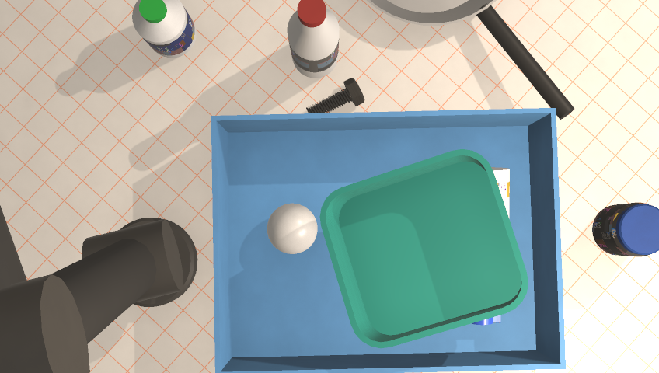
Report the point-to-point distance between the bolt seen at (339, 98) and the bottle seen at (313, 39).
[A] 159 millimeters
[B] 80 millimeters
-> [A]
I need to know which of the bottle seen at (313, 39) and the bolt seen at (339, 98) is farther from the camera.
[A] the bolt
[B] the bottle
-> [A]
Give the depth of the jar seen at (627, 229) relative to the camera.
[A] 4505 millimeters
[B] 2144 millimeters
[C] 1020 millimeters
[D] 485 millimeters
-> [C]
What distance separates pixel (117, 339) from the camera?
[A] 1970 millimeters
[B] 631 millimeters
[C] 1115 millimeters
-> [C]
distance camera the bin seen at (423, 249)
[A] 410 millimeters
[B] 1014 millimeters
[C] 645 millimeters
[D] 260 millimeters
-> [B]
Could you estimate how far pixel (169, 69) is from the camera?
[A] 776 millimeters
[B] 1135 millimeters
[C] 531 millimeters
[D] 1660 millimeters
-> [B]
